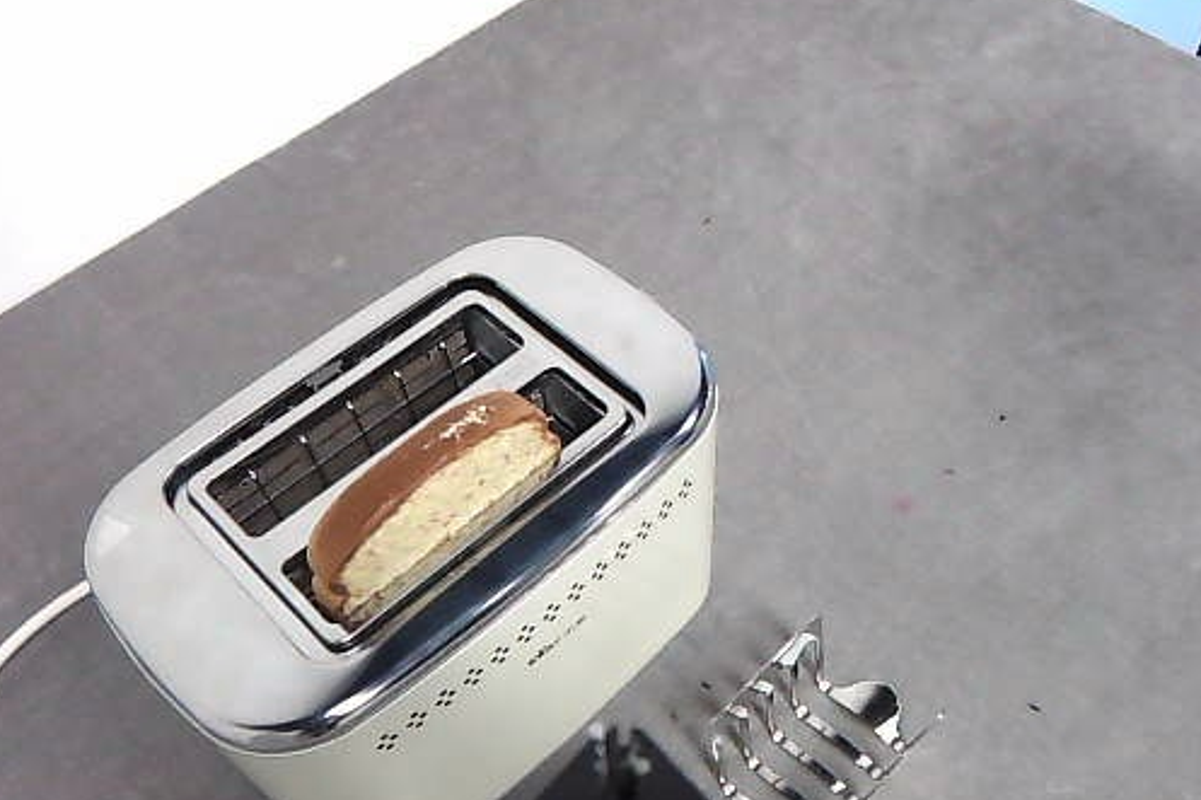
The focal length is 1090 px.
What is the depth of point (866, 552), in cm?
61.4
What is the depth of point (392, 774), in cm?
43.9
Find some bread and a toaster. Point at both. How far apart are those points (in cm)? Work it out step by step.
Bread: at (482, 458), depth ≈ 41.8 cm
Toaster: at (390, 726), depth ≈ 41.0 cm
Difference in the image plane ≈ 10.6 cm
Depth difference = 41.8 − 41.0 = 0.8 cm
Straight-line distance = √(difference in the image plane² + depth difference²) = √(10.6² + 0.8²) = 10.6 cm
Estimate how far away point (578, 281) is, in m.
0.489
